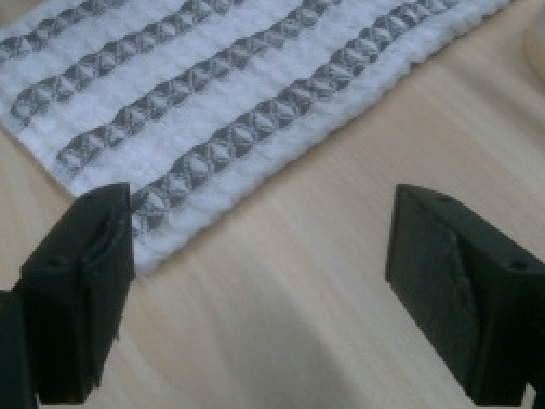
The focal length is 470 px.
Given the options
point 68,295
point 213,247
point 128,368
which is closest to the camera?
point 68,295

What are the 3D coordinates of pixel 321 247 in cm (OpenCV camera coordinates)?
(1.5, 1.4, 15.6)

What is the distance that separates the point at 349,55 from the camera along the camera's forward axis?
0.657 ft

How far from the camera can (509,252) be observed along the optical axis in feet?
0.25

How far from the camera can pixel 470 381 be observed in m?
0.08

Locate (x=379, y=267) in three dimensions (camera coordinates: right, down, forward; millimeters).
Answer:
(33, 20, 155)

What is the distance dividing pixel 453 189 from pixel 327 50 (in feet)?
0.26

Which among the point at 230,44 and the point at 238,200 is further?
the point at 230,44

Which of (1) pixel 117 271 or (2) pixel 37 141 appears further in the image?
(2) pixel 37 141

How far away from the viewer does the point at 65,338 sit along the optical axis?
2.59 inches

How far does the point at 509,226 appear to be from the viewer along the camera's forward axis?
0.545ft

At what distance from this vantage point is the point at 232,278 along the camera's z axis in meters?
0.15

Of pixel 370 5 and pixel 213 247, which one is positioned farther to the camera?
pixel 370 5

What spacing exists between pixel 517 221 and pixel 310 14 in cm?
12.2

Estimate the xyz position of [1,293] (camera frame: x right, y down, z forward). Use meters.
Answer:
(-0.039, 0.013, 0.064)

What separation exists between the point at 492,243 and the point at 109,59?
0.548 ft

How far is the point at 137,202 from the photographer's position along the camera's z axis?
0.16 m

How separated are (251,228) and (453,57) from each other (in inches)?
4.73

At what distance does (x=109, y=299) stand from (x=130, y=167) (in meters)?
0.09

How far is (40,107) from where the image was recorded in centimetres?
17.6

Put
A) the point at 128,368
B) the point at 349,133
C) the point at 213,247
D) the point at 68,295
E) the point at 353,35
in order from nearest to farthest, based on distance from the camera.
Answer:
1. the point at 68,295
2. the point at 128,368
3. the point at 213,247
4. the point at 349,133
5. the point at 353,35

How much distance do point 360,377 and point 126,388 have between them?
0.214ft

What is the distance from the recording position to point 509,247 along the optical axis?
3.08 inches
